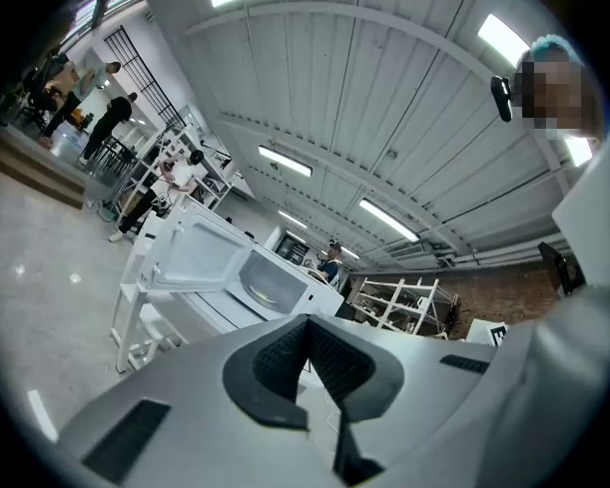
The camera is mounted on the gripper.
Would the spot at (199, 135) be farther from the viewpoint than the spot at (414, 162)?
Yes
So how far away from us is the spot at (426, 216) in this picture?
6.4 feet
Given the spot at (231, 212) and the spot at (403, 233), return the one closer to the camera.
The spot at (403, 233)
Is the spot at (169, 296) or the spot at (252, 119) the nearer one?
The spot at (169, 296)
